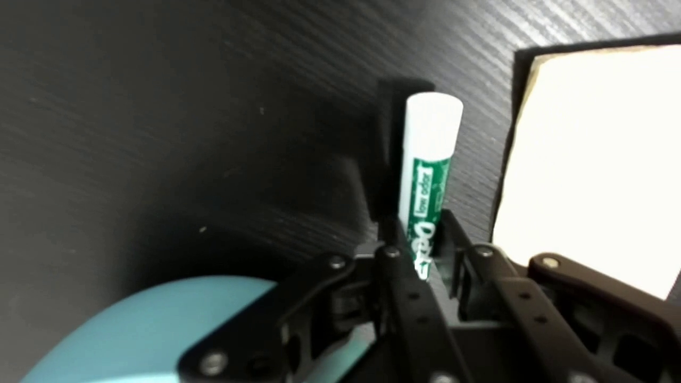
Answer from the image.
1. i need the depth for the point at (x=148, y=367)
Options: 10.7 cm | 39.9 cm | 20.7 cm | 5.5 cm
10.7 cm
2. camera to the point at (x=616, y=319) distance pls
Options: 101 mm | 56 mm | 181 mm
101 mm
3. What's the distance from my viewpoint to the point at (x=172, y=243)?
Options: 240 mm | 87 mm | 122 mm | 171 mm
171 mm
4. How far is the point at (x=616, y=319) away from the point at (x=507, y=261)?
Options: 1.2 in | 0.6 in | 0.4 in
1.2 in
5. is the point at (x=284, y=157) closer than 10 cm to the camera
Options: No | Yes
No
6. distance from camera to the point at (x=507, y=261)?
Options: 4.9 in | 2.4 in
4.9 in
